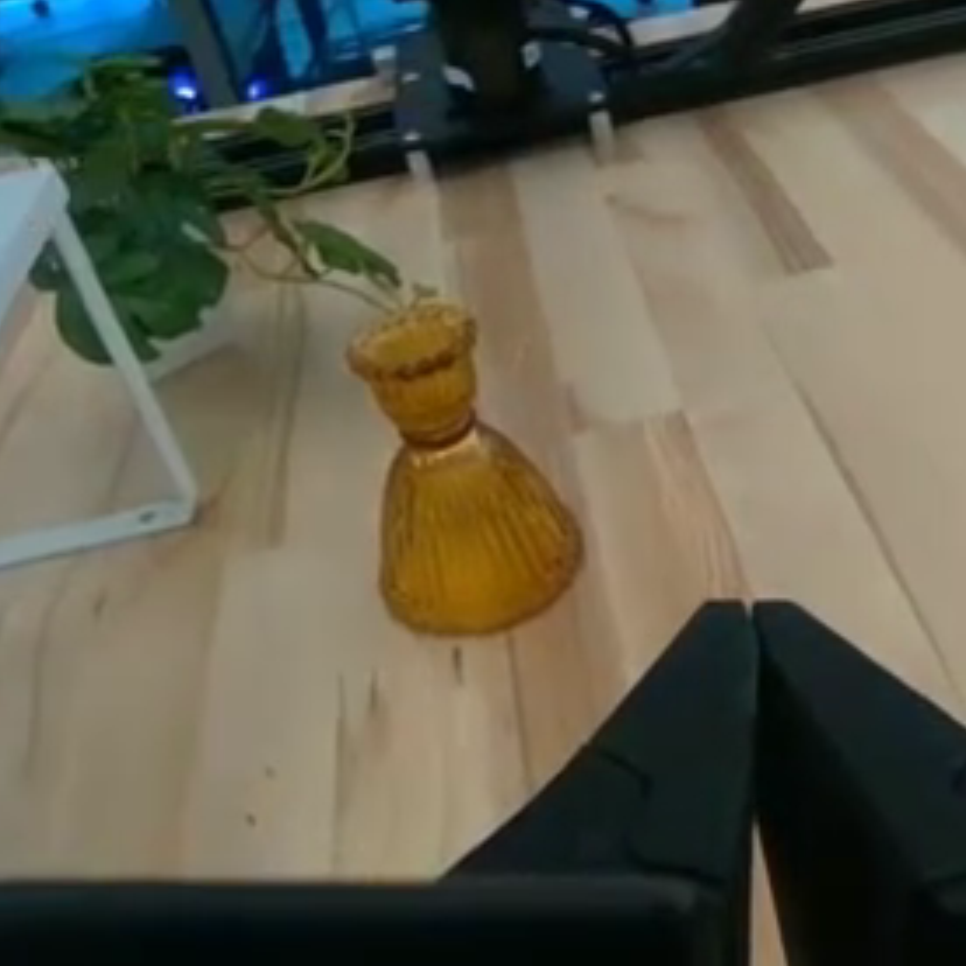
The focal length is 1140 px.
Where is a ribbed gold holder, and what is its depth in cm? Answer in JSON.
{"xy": [477, 523], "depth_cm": 36.6}
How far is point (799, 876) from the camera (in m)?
0.085
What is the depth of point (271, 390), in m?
0.512
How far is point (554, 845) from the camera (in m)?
0.062
